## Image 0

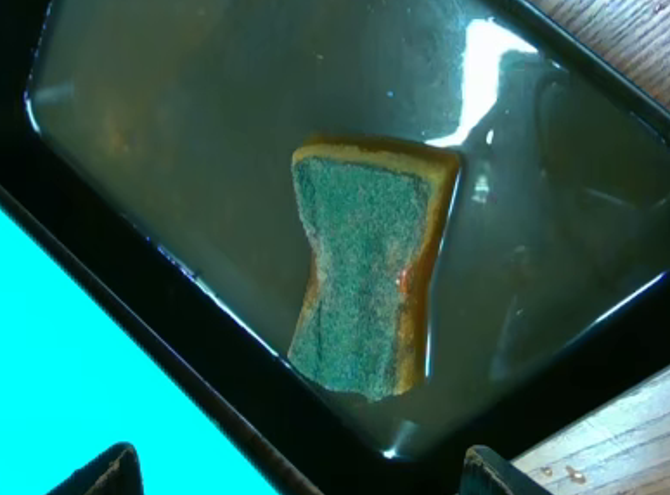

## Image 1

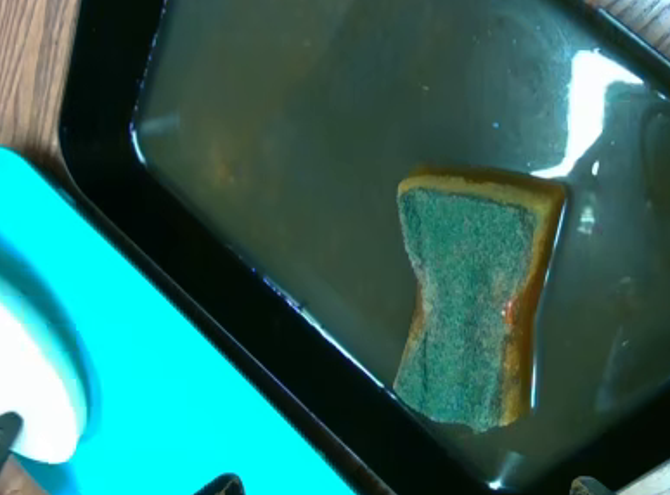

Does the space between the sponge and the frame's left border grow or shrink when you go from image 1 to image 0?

Shrink

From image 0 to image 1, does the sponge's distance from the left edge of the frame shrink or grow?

Grow

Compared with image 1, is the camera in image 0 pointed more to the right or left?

Right

